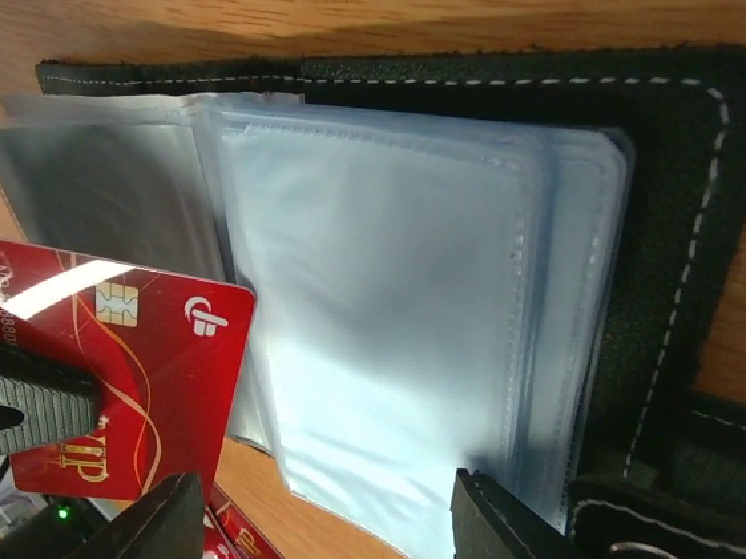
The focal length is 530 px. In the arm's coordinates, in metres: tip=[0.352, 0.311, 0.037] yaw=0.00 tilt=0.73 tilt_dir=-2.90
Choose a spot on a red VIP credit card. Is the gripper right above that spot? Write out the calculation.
Red VIP credit card: pixel (161, 336)
Going straight down, the gripper lands at: (384, 445)
Error right in the image ~ -0.047 m
Error up in the image ~ 0.015 m
Image right, in the arm's axes = (cos(yaw), sin(yaw)) = (cos(0.00), sin(0.00)) = (1.000, 0.000)
Image up, in the arm's axes = (-sin(yaw), cos(yaw)) = (0.000, 1.000)
Move = error right * image right + error up * image up = -0.047 * (1.000, 0.000) + 0.015 * (0.000, 1.000) = (-0.047, 0.015) m
Goal = tip + move = (0.352, 0.311) + (-0.047, 0.015) = (0.305, 0.326) m
Length of the move = sqrt((-0.047)**2 + 0.015**2) = 0.049 m
Lined up (within 0.02 m)? 0.049 >= 0.02, so no
